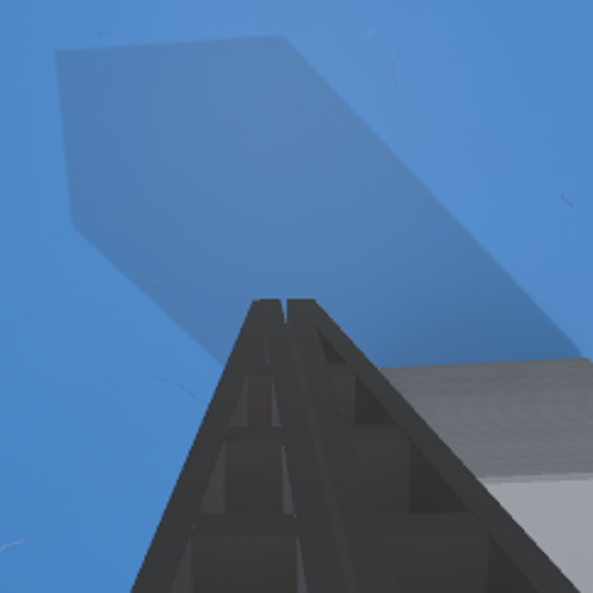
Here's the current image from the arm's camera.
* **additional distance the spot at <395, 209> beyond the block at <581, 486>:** 40 mm.
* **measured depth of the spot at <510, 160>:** 237 mm.
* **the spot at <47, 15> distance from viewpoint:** 214 mm.
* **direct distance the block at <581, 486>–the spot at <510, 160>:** 85 mm.
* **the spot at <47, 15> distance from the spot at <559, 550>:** 177 mm.
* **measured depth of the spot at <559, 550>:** 204 mm.
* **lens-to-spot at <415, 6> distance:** 221 mm.
